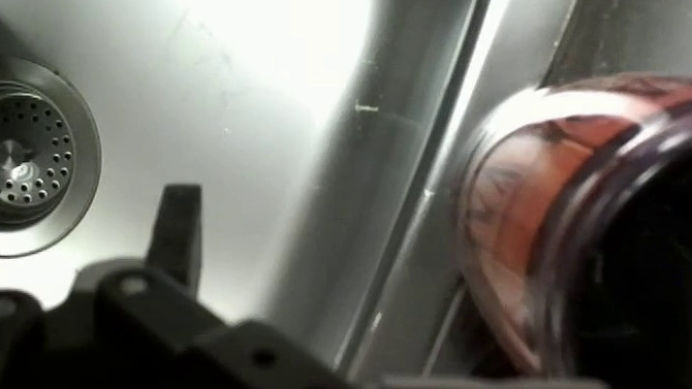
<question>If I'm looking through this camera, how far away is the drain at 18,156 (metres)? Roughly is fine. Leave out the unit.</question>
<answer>0.42</answer>
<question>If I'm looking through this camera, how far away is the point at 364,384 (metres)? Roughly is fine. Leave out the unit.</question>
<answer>0.27</answer>
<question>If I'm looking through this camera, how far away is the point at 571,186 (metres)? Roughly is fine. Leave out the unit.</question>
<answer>0.17</answer>
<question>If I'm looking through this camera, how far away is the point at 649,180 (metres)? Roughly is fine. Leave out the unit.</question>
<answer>0.16</answer>
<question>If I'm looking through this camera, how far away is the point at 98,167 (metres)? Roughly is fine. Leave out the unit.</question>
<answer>0.42</answer>
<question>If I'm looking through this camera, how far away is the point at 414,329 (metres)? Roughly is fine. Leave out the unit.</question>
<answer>0.27</answer>
